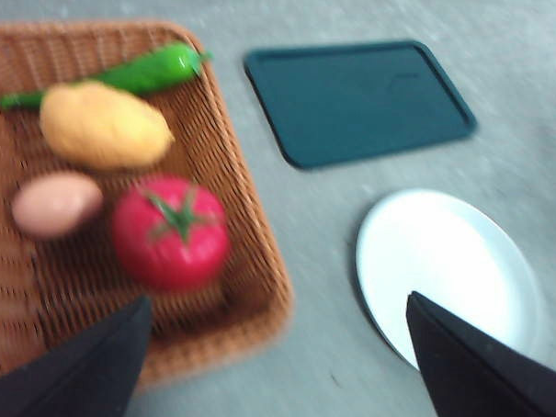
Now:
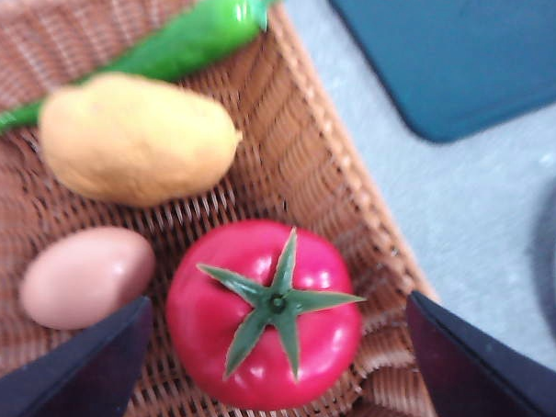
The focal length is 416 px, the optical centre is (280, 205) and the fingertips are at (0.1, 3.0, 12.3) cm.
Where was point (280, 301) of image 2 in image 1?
[184, 220]
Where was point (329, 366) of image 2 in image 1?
[206, 257]
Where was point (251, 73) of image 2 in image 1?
[185, 103]
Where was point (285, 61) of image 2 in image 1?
[208, 98]
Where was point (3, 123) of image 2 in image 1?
[9, 103]
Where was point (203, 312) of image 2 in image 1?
[135, 217]
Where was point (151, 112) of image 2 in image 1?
[119, 109]
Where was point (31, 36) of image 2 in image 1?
[38, 50]
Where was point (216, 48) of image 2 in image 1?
[164, 80]
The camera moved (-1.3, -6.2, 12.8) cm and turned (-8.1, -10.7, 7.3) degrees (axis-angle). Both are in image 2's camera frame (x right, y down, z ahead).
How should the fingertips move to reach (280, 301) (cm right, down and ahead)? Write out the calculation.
Match in image 1: (184, 220)
Lens distortion: small
Without the rotation = (184, 220) rotated by (8.1, 10.7, -7.3) degrees = (262, 168)
Shift in y = 168 - 301 = -133 px
Pixels from centre = 168 - 205 = -37 px
Depth = (focal length × move down - pixels from centre × move ahead) / shift = (416 × (-6.2) - (-37) × 12.8) / (-133) = (-2579.2 - (-473.6)) / (-133) = -2105.6 / (-133) = 15.8 cm
Right of the camera = (x - centre x) × depth / focal length = (280 - 280) × 15.8 / 416 = 0.0 cm
Down from the camera = (y - centre y) × depth / focal length = (301 - 205) × 15.8 / 416 = 3.6 cm
From the fingertips = (right, down, depth) - fingertips = (0.0, 3.6, 15.8) - (0.1, 3.0, 12.3) = (-0.1, 0.6, 3.5) cm
Is that point where the fingertips would close? no
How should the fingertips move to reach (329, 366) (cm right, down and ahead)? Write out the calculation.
Match in image 1: (206, 257)
Lens distortion: small
Without the rotation = (206, 257) rotated by (8.1, 10.7, -7.3) degrees = (288, 201)
Shift in y = 201 - 366 = -165 px
Pixels from centre = 201 - 205 = -4 px
Depth = (focal length × move down - pixels from centre × move ahead) / shift = (416 × (-6.2) - (-4) × 12.8) / (-165) = (-2579.2 - (-51.2)) / (-165) = -2528 / (-165) = 15.3 cm
Right of the camera = (x - centre x) × depth / focal length = (329 - 280) × 15.3 / 416 = 1.8 cm
Down from the camera = (y - centre y) × depth / focal length = (366 - 205) × 15.3 / 416 = 5.9 cm
From the fingertips = (right, down, depth) - fingertips = (1.8, 5.9, 15.3) - (0.1, 3.0, 12.3) = (1.7, 2.9, 3.0) cm
Is that point where the fingertips would close? no
